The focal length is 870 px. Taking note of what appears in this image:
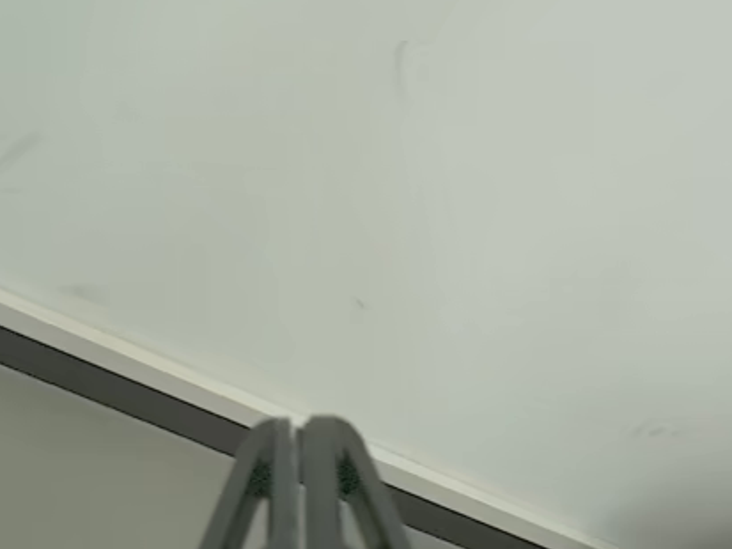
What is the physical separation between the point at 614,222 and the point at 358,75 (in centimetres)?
21.5

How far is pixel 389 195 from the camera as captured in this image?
63.6cm

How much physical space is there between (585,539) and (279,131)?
49.9 cm

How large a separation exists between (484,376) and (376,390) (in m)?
0.09

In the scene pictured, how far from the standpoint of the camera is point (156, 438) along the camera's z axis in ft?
2.41

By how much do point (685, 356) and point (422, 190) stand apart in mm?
264

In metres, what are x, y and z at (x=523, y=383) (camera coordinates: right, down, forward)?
(0.131, 0.092, 0.732)

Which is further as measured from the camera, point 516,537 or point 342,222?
point 516,537

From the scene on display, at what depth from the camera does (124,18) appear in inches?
22.14

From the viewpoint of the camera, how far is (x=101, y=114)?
0.59 meters

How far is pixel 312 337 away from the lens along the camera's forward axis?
0.70 meters

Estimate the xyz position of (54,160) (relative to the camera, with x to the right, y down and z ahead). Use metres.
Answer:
(-0.222, -0.081, 0.612)

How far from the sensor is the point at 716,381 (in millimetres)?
733

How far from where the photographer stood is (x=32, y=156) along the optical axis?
0.61m

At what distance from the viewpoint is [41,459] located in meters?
0.66

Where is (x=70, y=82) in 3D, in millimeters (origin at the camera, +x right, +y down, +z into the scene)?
(-198, -129, 582)

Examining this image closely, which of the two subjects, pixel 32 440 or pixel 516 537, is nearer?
pixel 32 440

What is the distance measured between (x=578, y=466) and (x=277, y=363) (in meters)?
0.29

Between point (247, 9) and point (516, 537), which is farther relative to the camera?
point (516, 537)

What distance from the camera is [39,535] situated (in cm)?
60.1

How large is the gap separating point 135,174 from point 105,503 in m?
0.26
